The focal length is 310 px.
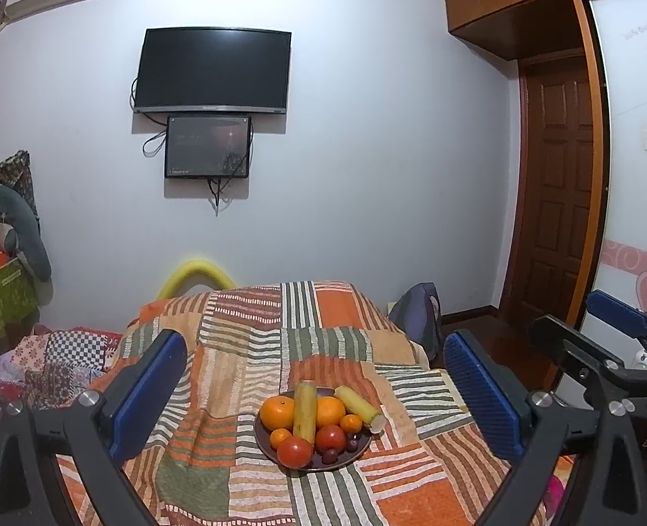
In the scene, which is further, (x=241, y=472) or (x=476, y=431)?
(x=476, y=431)

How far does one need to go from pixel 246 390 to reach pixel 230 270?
40.91 inches

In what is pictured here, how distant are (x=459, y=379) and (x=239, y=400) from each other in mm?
527

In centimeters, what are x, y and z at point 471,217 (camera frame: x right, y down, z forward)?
(101.3, -30.2, 195.2)

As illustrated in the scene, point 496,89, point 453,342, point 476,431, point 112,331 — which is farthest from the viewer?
point 496,89

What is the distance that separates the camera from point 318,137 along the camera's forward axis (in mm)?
1485

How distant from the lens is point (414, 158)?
1.690 meters

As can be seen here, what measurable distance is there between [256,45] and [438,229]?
1.501 meters

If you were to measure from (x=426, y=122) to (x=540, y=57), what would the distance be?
3.669ft

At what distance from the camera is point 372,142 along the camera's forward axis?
1.582 metres

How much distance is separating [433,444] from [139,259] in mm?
1472

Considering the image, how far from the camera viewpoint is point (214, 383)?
1.796 feet

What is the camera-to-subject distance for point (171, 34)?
1035mm

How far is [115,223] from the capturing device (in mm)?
1275

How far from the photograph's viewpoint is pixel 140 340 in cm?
65.0

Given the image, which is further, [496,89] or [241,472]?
[496,89]

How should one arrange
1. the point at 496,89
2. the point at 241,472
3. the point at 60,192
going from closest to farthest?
the point at 241,472, the point at 60,192, the point at 496,89

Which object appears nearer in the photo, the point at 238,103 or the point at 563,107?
the point at 238,103

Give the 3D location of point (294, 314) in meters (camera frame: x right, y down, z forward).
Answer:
(-0.079, 0.139, 0.833)

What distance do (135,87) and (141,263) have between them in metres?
0.880

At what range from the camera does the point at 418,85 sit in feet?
5.138

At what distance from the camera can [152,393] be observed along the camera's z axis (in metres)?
0.085

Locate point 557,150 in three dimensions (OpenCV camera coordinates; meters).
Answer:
(1.573, -0.716, 1.548)
